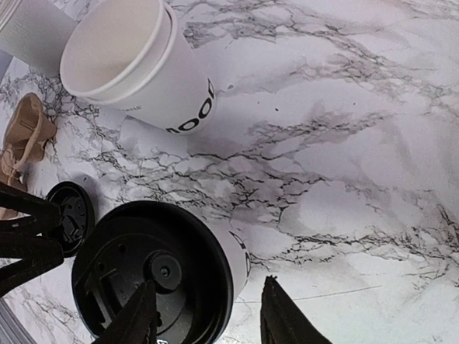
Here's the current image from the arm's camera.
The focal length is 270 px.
Checking alignment with the white cup located at (28, 28): does the arm go left or right?
(A) left (B) right
A
The black lid located at (73, 199), left of the hand or right of it?
(A) left (B) right
A
how far do I still have to push forward to be even with the black lid located at (73, 199)
(A) 13 cm (B) 18 cm
B
